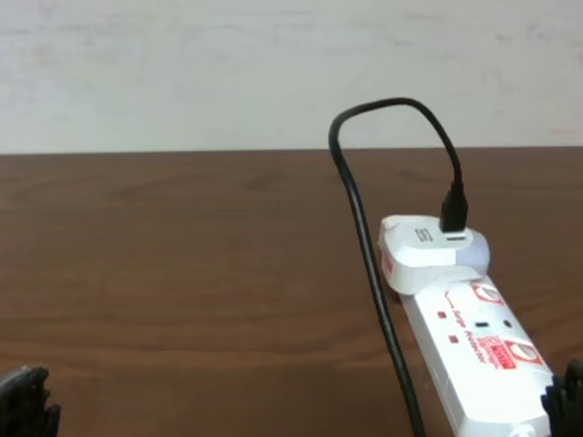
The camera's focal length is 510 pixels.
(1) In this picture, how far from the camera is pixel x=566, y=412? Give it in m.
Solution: 0.087m from the camera.
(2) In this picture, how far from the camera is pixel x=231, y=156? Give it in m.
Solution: 0.601m from the camera.
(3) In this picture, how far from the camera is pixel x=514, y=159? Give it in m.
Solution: 0.599m from the camera.
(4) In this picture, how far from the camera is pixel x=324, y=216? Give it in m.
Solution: 0.476m from the camera.
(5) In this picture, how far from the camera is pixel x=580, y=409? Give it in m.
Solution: 0.082m from the camera.
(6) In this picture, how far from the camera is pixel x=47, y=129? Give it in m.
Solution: 0.587m from the camera.
